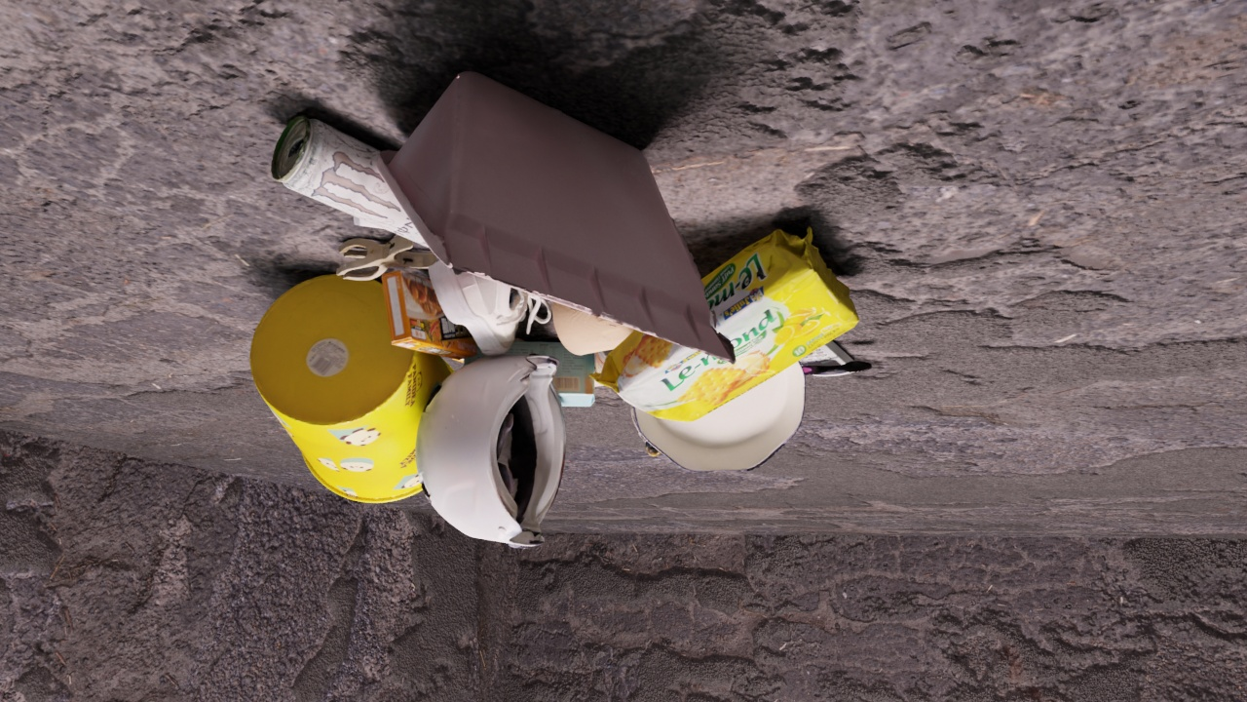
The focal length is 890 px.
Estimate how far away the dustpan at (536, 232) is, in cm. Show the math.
Endpoints: (386, 180), (728, 341)
True size ≈ 27.3 cm
Apparent size = √((728 − 386)² + (341 − 180)²) = 378 px
Distance from the camera = focal length × true size ÷ apparent size = 890 × 27.3 ÷ 378 = 64.3 cm
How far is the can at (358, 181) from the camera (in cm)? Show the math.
Endpoints: (271, 163), (427, 244)
True size ≈ 14.4 cm
Apparent size = √((427 − 271)² + (244 − 163)²) = 176 px
Distance from the camera = focal length × true size ÷ apparent size = 890 × 14.4 ÷ 176 = 72.8 cm
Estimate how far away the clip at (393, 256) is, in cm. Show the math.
Endpoints: (342, 264), (438, 259)
True size ≈ 9.8 cm
Apparent size = √((438 − 342)² + (264 − 259)²) = 96 px
Distance from the camera = focal length × true size ÷ apparent size = 890 × 9.8 ÷ 96 = 90.9 cm
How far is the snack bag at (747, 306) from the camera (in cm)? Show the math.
Endpoints: (621, 399), (830, 270)
True size ≈ 23.9 cm
Apparent size = √((830 − 621)² + (399 − 270)²) = 246 px
Distance from the camera = focal length × true size ÷ apparent size = 890 × 23.9 ÷ 246 = 86.5 cm
